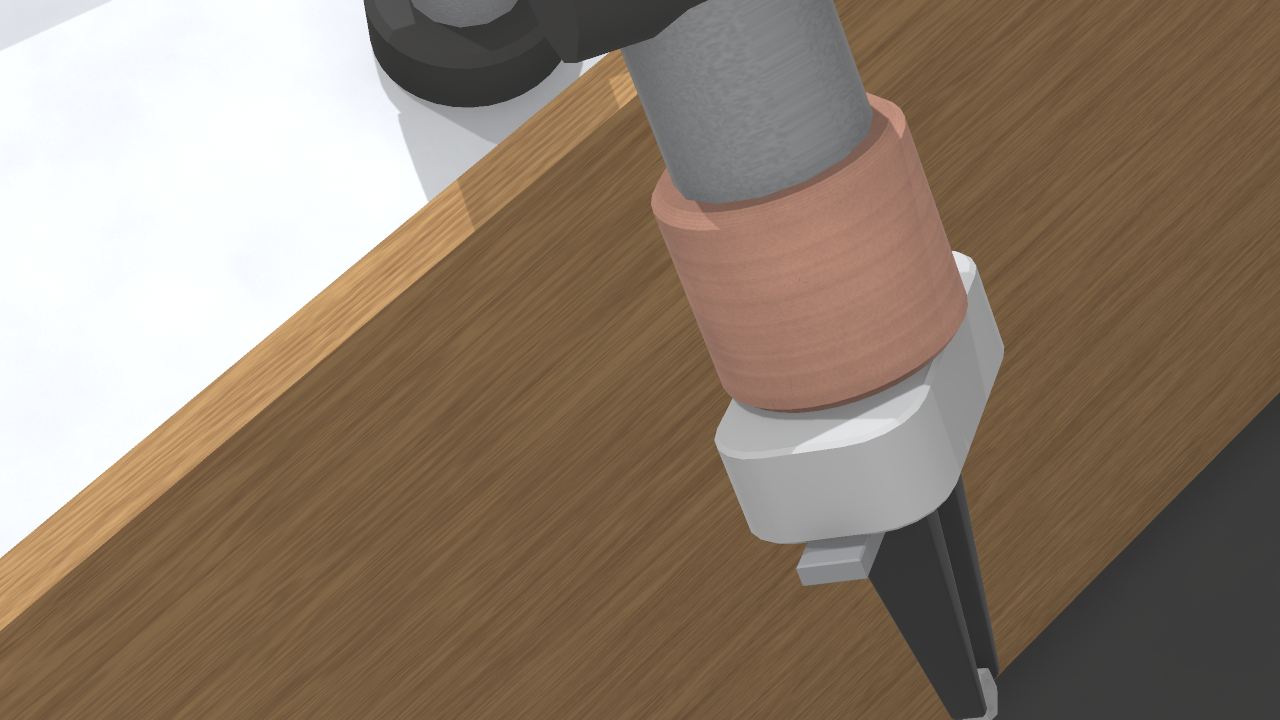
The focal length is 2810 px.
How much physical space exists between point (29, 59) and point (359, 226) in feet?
0.541

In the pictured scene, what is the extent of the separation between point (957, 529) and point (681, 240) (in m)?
0.118

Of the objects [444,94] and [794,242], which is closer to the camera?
[794,242]

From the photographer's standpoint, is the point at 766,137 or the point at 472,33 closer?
the point at 766,137

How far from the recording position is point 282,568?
3.334ft

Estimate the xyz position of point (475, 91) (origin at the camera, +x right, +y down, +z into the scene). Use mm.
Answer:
(-67, -109, 1139)

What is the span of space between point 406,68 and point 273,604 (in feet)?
0.780

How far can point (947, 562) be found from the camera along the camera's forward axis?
701 mm

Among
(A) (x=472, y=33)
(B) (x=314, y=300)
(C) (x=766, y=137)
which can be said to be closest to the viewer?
(C) (x=766, y=137)

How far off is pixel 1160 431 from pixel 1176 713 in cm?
22.7

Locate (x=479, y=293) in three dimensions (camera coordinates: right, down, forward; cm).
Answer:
(-5.7, -2.4, 99.4)

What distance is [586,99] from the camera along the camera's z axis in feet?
3.239

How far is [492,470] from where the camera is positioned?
1.104m

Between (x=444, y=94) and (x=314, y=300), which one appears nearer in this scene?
(x=314, y=300)

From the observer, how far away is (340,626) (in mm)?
1089

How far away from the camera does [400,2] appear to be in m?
1.137

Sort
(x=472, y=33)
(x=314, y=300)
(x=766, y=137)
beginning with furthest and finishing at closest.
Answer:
(x=472, y=33) > (x=314, y=300) > (x=766, y=137)

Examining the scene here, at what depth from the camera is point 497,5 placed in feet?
3.694

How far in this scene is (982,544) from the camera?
5.793 feet

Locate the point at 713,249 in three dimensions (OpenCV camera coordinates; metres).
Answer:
(0.017, -0.025, 0.647)

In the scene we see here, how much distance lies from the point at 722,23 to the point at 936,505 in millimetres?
125

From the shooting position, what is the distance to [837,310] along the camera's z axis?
0.648 m

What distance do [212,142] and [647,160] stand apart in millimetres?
214
